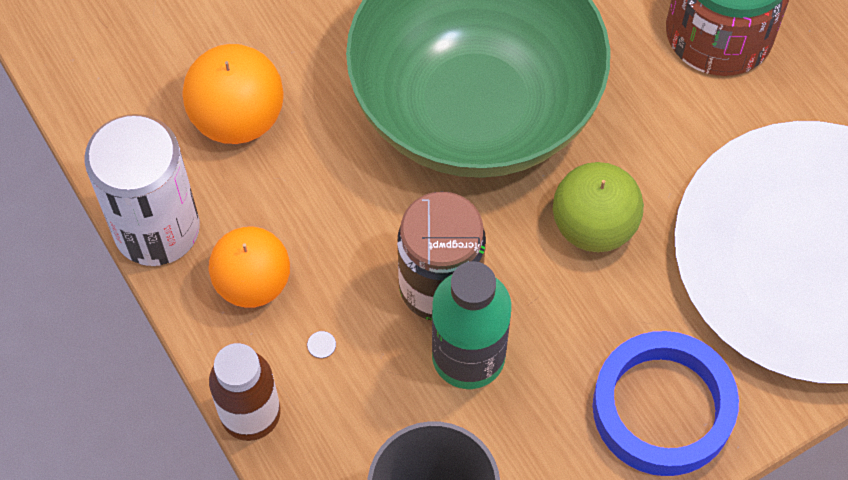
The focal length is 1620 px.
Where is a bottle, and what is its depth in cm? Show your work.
Position in the image: (244, 392)
Edges: (213, 399), (274, 384)
Apparent size = sqrt((274 - 213)^2 + (399 - 384)^2) = 63 px
Physical size: about 4.3 cm
Depth = focal length * physical size / apparent size = 1620 * 4.3 / 63 = 110.6 cm
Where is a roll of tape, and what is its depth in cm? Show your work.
Position in the image: (687, 357)
Edges: (600, 371), (729, 435)
Apparent size = sqrt((729 - 600)^2 + (435 - 371)^2) = 144 px
Physical size: about 10.1 cm
Depth = focal length * physical size / apparent size = 1620 * 10.1 / 144 = 113.6 cm
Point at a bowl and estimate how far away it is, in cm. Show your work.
Position in the image: (478, 78)
Edges: (353, 89), (604, 89)
Apparent size = 604 - 353 = 251 px
Physical size: about 19.0 cm
Depth = focal length * physical size / apparent size = 1620 * 19.0 / 251 = 122.6 cm
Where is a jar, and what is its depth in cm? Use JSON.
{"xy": [436, 246], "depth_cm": 111.6}
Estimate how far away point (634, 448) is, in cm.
113.3
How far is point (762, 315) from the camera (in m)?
1.198
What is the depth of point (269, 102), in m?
1.222
